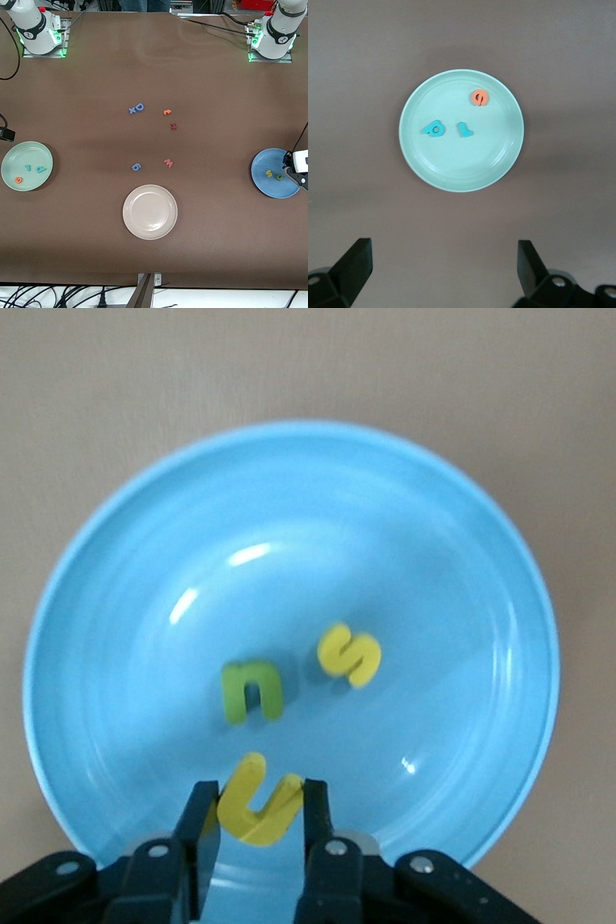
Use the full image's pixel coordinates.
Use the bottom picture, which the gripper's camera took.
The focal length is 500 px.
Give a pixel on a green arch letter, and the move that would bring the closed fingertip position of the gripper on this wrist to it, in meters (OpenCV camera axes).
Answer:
(253, 672), offset (-0.005, -0.043, 0.025)

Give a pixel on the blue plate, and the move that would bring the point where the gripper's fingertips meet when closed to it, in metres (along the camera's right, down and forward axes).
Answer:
(261, 514), offset (-0.001, -0.102, 0.021)

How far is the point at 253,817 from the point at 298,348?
16.4cm

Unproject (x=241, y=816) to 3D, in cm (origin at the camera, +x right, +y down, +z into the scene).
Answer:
(-1.9, 5.8, 14.2)

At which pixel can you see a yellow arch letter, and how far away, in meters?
[244,817], 0.142 meters

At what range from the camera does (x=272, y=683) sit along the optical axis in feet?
0.626

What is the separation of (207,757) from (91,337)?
16.0 centimetres

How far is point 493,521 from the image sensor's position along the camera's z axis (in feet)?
0.606

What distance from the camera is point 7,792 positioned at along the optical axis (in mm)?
189

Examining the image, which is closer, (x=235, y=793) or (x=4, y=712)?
(x=235, y=793)

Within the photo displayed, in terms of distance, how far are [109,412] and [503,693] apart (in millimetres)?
186

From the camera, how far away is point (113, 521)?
0.541ft

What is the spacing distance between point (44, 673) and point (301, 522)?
4.19 inches

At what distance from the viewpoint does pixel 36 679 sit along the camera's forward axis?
0.166 m

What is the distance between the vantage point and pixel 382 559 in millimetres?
195

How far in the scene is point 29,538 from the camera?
178mm

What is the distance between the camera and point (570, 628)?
0.727 ft

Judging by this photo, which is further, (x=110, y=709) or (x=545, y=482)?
(x=545, y=482)

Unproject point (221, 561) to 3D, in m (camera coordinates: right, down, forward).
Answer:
(-0.033, -0.020, 0.186)

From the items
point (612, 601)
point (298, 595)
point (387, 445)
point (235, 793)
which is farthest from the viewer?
point (612, 601)
